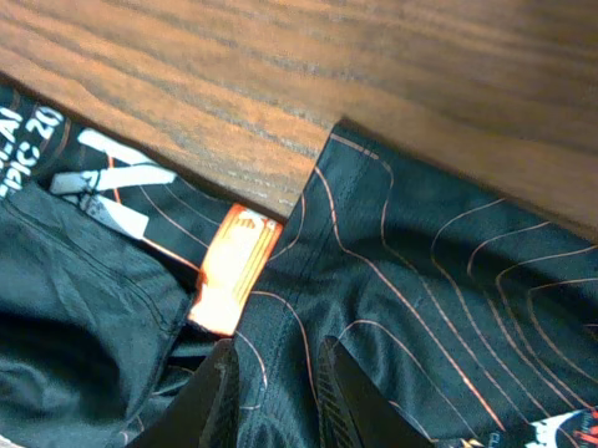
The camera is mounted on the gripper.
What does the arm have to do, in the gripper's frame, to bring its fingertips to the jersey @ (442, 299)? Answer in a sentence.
The hand-frame displacement from the fingertips to the jersey @ (442, 299) is 6.4 centimetres to the right, 2.0 centimetres down and 5.8 centimetres forward.

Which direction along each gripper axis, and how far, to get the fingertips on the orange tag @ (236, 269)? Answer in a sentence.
Shift 1.7 centimetres to the left, 2.0 centimetres down and 7.9 centimetres forward.

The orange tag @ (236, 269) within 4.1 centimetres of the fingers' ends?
no

